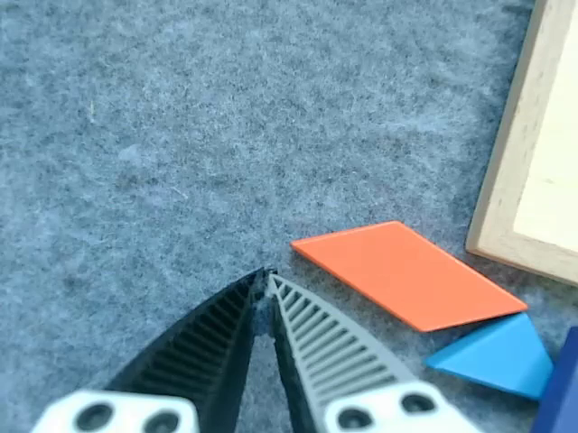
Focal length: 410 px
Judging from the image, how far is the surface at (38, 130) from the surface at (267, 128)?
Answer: around 7.5 cm
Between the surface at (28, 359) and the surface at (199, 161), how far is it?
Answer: around 8.2 cm
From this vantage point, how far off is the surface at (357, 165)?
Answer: around 13.5 cm
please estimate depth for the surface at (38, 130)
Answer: around 13.4 cm
